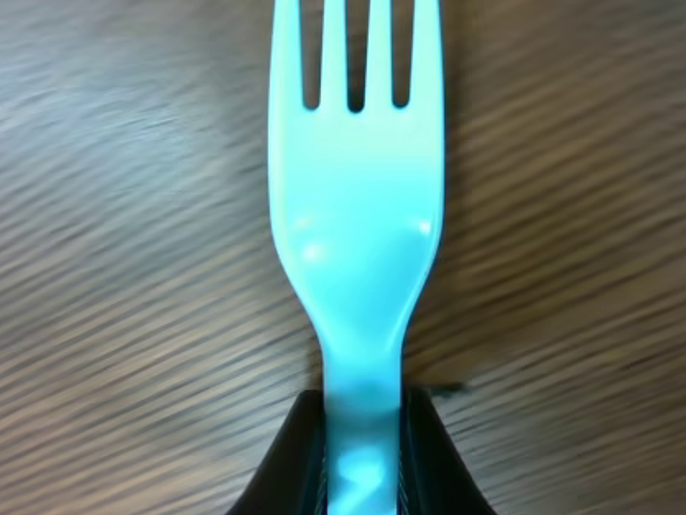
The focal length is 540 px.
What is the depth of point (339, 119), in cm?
7.8
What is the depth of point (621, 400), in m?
0.097
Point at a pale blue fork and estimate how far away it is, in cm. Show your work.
Location: (354, 242)
Endpoints: (272, 225), (441, 225)
Size in the image = 441 - 272 = 169 px
True size ≈ 2.6 cm
Distance = focal length × true size / size in the image = 540 × 2.6 / 169 = 8.3 cm
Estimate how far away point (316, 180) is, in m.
0.080
